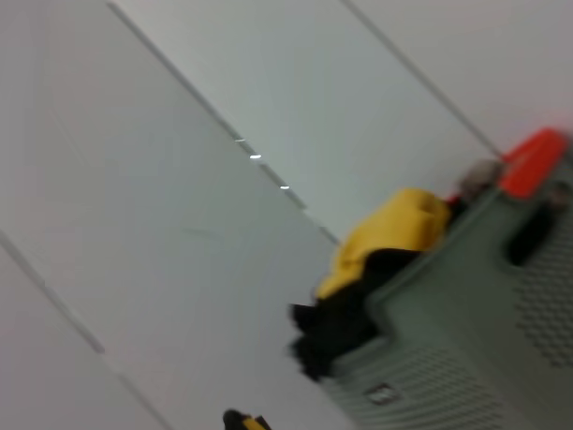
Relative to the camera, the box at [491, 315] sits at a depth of 45.2 cm.
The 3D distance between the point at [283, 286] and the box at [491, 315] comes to 49.9 cm.
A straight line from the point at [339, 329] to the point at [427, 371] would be 9.8 cm long.
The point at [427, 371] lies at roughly 50.5 cm from the camera.
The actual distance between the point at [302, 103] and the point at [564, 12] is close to 39.1 cm.
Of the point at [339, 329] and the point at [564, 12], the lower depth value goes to the point at [564, 12].
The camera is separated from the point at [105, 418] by 77.3 cm.
